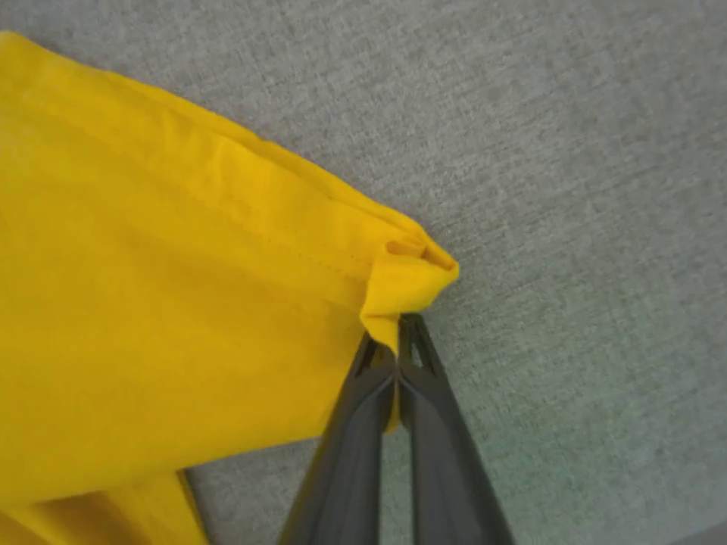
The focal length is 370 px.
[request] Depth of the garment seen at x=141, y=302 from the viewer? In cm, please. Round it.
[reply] 11
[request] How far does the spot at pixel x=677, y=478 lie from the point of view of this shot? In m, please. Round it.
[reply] 0.09
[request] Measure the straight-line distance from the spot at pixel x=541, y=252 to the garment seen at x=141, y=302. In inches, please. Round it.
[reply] 4
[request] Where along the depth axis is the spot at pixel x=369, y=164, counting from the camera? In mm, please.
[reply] 106
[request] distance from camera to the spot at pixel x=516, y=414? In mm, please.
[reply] 101
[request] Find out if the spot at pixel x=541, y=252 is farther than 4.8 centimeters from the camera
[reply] yes
